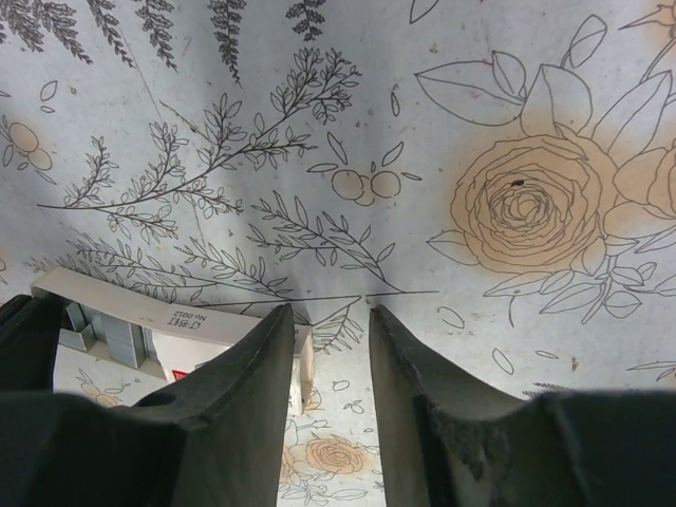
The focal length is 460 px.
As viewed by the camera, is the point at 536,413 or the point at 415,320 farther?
the point at 415,320

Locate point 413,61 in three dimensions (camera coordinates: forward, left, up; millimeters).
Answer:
(107, -18, 45)

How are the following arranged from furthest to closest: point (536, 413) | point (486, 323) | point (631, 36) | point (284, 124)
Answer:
point (486, 323), point (284, 124), point (631, 36), point (536, 413)

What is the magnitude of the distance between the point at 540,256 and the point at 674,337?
48mm

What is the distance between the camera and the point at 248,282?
156 millimetres

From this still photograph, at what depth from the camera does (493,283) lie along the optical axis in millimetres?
135

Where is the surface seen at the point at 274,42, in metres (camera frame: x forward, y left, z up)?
(0.111, 0.016, 0.051)

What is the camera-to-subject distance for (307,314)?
15.8 centimetres

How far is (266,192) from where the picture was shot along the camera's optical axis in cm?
13.5

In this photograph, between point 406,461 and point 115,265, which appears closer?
point 406,461

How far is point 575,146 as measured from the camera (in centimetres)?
10.9

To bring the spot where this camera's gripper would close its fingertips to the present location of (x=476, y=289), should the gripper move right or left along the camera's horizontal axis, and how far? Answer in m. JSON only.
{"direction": "right", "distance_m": 0.044}

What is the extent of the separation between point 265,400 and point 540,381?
10.4 cm

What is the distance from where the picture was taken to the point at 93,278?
0.566ft

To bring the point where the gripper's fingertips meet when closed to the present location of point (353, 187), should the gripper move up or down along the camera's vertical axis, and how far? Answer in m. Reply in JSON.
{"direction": "up", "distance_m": 0.038}

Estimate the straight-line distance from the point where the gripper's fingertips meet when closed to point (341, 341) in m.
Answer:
0.018

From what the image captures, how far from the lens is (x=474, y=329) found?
0.480ft

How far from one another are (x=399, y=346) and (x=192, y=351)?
0.087 metres

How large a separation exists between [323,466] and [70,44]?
19.0cm

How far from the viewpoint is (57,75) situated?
128 millimetres

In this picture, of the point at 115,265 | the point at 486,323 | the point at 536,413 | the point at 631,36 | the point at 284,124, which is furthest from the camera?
the point at 115,265

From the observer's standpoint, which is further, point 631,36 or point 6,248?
point 6,248

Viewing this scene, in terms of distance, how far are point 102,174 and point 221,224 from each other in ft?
0.135

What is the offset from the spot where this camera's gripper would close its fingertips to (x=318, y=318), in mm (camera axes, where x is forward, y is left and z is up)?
(9, 4, -3)

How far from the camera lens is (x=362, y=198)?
0.423 feet

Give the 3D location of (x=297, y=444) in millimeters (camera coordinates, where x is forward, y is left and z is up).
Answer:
(204, 18, -86)

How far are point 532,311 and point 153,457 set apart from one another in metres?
0.121
